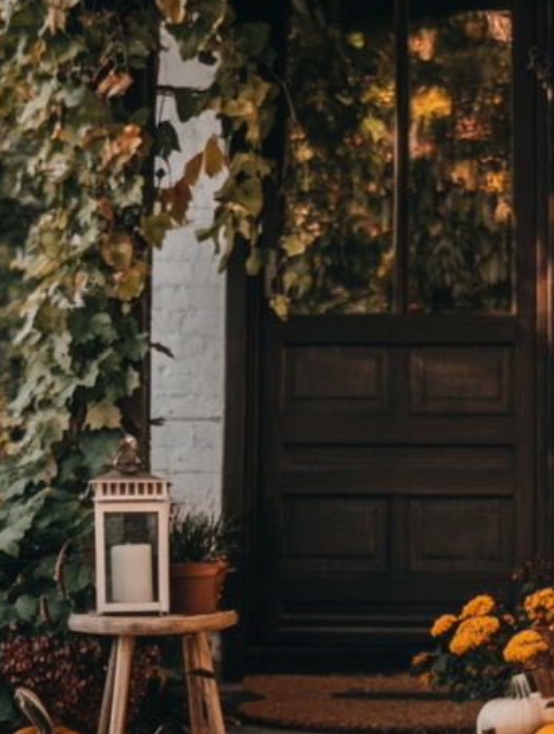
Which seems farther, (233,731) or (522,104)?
(522,104)

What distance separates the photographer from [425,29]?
16.7ft

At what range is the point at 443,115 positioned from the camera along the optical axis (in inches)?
199

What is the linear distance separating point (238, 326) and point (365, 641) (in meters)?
1.09

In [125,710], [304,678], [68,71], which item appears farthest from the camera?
[304,678]

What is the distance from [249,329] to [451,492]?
84 centimetres

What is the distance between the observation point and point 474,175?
5053 mm

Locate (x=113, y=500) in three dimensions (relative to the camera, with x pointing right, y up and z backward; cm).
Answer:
(-34, -28, -328)

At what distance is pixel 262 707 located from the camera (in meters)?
4.39

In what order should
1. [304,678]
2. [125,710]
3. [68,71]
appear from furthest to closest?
[304,678] → [68,71] → [125,710]

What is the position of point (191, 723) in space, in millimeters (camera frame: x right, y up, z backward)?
(-193, -799, -3444)

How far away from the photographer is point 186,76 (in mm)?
5105

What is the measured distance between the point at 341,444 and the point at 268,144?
39.2 inches

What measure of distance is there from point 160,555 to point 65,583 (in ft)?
0.90

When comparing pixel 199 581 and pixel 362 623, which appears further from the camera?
pixel 362 623

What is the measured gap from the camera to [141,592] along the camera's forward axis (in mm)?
3253

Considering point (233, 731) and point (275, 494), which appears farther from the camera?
point (275, 494)

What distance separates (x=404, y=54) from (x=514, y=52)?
36 centimetres

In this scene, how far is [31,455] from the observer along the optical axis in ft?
12.4

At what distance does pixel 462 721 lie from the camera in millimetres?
4157

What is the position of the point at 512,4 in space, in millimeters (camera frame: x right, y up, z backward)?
(768, 1177, -5097)

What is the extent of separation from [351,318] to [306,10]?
1.01 m

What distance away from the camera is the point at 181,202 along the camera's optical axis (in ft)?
12.0
